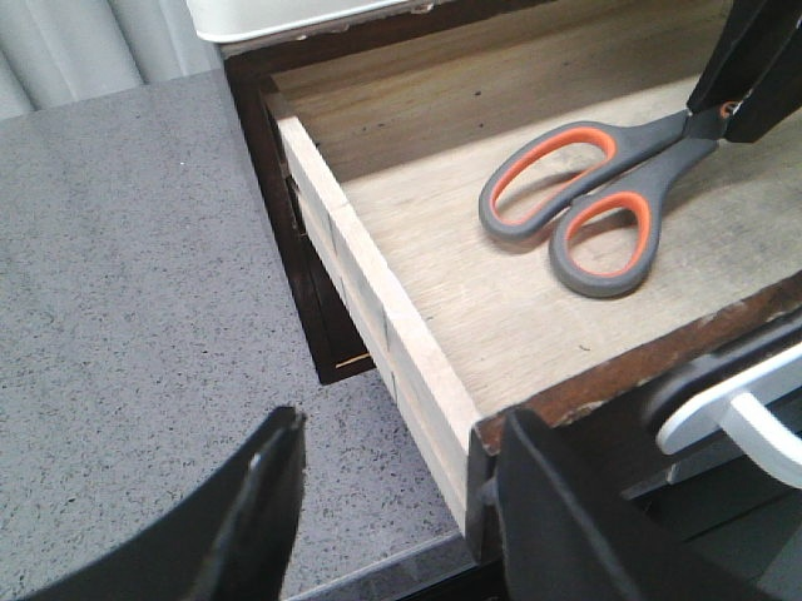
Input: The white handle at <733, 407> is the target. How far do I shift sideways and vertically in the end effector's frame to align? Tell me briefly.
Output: Go 91 mm to the right and 21 mm down.
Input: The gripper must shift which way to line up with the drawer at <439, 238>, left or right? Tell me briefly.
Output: Right for the drawer at <439, 238>.
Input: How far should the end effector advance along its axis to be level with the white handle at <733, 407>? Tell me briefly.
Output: Around 47 mm forward.
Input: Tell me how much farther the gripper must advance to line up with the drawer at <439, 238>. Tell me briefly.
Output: 175 mm along the approach axis.
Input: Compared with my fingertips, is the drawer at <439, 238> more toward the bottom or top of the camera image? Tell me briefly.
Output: The drawer at <439, 238> is nearer the top of the camera image than the fingertips.
